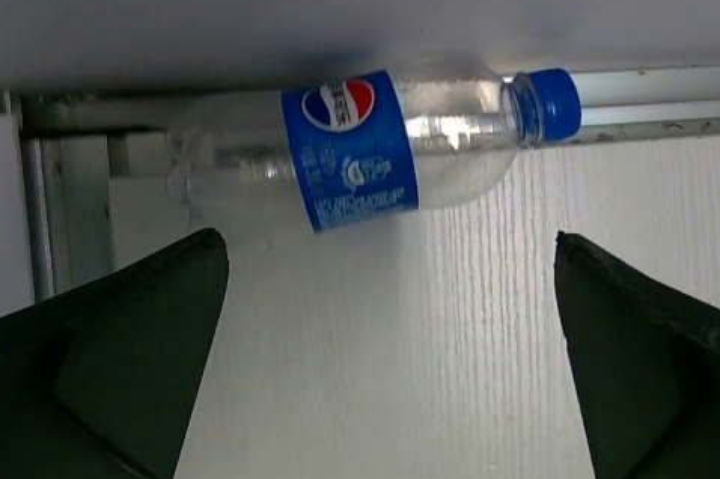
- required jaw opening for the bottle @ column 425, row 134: 5 cm
